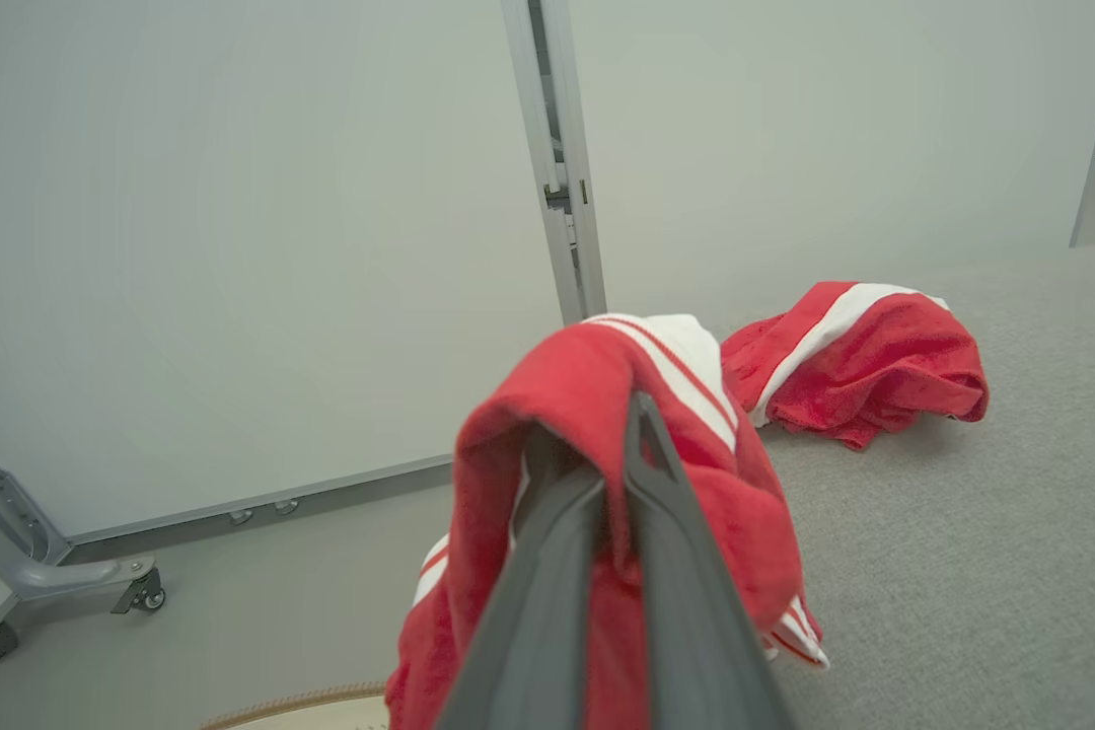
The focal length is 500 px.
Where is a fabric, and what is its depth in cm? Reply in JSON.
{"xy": [862, 361], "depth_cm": 31.9}
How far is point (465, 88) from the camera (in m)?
0.68
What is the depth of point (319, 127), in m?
0.66
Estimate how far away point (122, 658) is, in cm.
69.3
